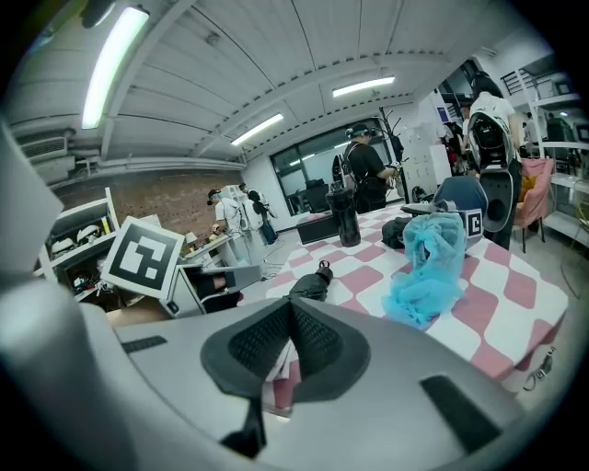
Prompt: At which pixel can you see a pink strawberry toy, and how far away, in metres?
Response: not in this picture

